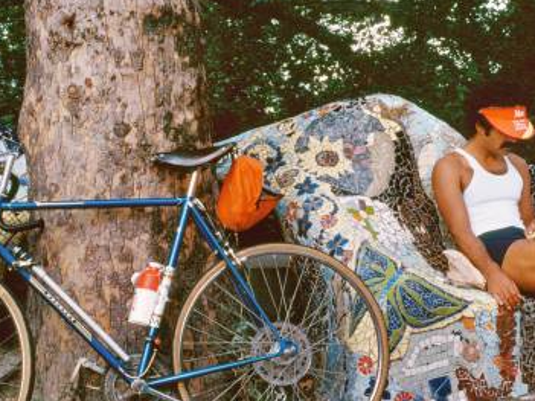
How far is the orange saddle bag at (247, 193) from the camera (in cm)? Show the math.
Edges: (242, 154), (242, 232)
Real span: about 35.3 cm
Span in the image = 232 - 154 = 78 px
Focal length: about 800 px
Depth = focal length * real span / span in the image = 800 * 35.3 / 78 = 362.1 cm
